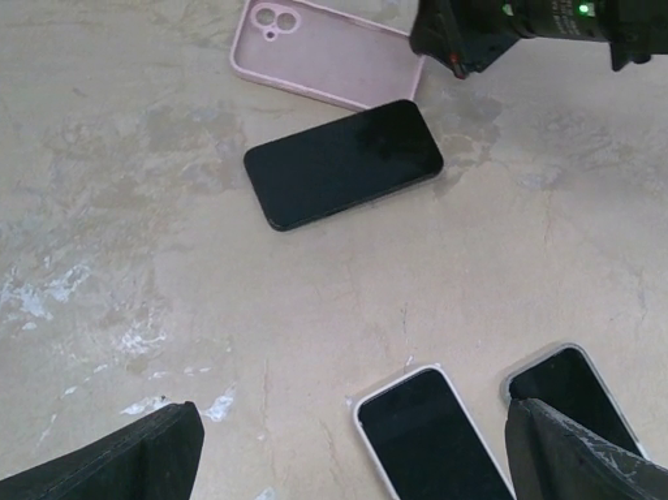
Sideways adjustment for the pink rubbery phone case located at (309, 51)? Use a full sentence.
Measured sideways from the fingers, the position of the pink rubbery phone case located at (309, 51) is 2.2 in left.
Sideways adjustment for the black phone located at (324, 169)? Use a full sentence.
Measured sideways from the fingers, the position of the black phone located at (324, 169) is 1.5 in left.
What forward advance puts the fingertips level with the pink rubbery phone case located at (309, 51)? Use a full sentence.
The pink rubbery phone case located at (309, 51) lies ahead of the gripper tips, along the gripper axis, by 15.9 in.
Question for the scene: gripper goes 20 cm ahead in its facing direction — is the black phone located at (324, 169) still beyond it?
yes
